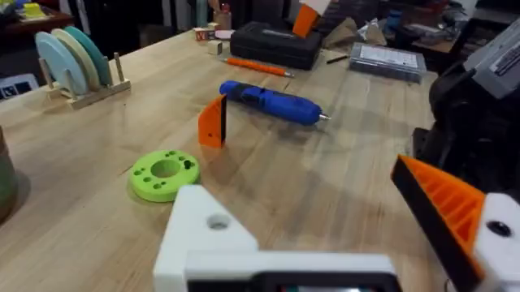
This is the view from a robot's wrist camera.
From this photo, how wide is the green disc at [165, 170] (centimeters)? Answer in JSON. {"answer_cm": 8.5}
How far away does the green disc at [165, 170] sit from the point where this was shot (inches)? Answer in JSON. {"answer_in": 16.2}
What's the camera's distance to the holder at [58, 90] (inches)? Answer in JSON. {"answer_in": 21.8}
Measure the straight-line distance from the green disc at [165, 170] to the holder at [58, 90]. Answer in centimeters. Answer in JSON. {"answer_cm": 31.7}
